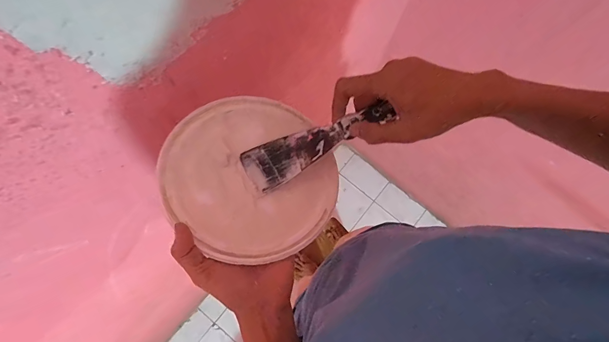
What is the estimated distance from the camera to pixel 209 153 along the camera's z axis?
32.9 cm

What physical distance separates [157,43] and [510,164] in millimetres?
1482

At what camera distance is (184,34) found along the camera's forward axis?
0.320 meters

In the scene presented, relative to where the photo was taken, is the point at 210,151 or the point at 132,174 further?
the point at 132,174

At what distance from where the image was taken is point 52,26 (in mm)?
211

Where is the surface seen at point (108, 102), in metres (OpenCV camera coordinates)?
(-0.179, -0.063, 0.294)

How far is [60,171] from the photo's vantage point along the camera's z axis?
31.0cm

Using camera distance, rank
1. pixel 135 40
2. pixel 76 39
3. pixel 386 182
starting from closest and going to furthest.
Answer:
pixel 76 39
pixel 135 40
pixel 386 182

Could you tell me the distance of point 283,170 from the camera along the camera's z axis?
1.070ft

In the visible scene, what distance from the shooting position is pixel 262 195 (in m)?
0.326

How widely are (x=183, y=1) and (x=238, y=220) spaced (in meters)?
0.212

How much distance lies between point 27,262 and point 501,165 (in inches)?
62.75

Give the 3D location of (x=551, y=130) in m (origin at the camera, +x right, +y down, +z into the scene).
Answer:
(0.243, -0.040, 0.316)

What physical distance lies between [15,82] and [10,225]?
167 millimetres

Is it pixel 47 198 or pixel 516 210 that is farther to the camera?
pixel 516 210

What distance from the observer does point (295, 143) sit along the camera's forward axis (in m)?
0.331

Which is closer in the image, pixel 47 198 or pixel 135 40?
pixel 135 40

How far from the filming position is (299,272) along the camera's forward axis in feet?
4.412

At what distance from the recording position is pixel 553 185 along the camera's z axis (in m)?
1.255

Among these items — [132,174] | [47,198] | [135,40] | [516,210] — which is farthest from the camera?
[516,210]

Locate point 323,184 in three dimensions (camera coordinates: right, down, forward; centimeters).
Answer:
(1.9, 1.4, 33.5)

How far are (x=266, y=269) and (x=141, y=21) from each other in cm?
24.5

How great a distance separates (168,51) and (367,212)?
2106 mm
